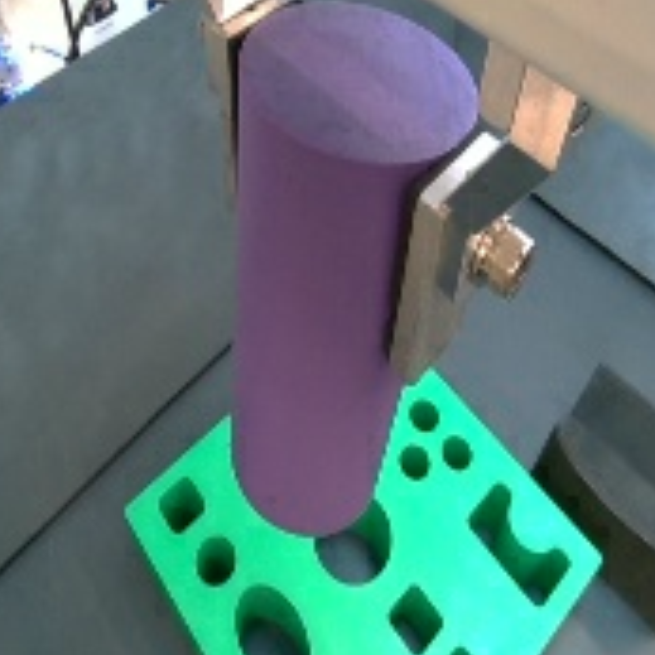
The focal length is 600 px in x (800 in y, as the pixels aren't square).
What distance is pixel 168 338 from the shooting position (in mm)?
482

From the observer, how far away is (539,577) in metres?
0.416

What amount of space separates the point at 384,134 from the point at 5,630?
0.410 m

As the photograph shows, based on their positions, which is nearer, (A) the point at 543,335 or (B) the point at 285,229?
(B) the point at 285,229

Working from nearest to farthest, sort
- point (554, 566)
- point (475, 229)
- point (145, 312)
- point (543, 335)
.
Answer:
point (475, 229) → point (554, 566) → point (145, 312) → point (543, 335)

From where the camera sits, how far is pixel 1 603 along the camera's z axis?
1.312ft

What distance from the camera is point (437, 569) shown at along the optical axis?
0.383 m

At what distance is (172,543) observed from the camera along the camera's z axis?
380 mm

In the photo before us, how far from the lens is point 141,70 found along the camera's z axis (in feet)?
1.508

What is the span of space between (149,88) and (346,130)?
1.301ft

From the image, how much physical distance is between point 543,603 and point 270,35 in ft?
1.248

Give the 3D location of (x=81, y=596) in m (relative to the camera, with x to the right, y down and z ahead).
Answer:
(-0.177, 0.145, 0.407)

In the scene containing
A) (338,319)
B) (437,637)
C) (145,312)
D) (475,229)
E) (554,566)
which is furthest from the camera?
(145,312)

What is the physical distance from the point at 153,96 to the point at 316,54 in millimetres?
380

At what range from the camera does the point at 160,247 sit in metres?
0.471

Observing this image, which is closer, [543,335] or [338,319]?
[338,319]

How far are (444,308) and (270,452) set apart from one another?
60 millimetres

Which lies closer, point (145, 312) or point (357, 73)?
point (357, 73)

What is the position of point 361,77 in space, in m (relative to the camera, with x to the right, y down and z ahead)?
(0.007, -0.037, 0.121)

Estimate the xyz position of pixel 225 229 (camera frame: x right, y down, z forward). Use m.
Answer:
(-0.088, -0.063, 0.507)

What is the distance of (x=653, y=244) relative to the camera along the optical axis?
612 mm

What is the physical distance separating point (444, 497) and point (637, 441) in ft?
0.592

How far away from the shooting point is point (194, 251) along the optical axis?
0.491 meters
